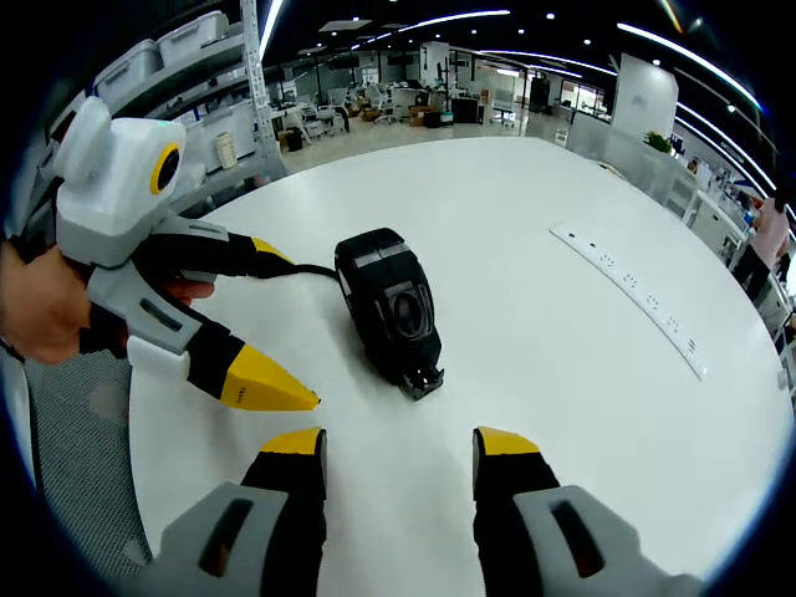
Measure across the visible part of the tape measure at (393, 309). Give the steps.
Actual span ≈ 11.1 cm
Edge pixels: (363, 233), (427, 393)
Span in the image = √((427 - 363)² + (393 - 233)²) = 172 px
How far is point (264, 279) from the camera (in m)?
0.264
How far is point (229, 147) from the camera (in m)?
0.720
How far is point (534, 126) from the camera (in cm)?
388.2
